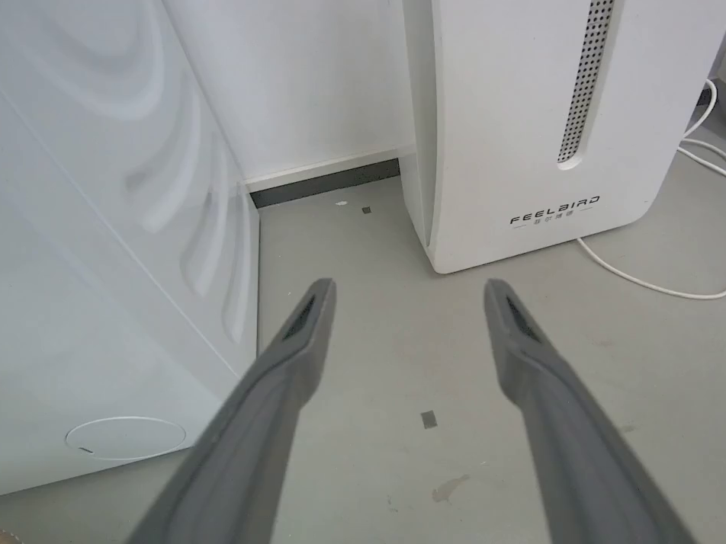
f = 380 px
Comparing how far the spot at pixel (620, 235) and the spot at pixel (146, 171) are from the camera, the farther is the spot at pixel (620, 235).
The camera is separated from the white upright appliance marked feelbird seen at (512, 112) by 0.396m.
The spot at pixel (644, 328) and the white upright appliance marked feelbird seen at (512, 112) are 0.351m apart.
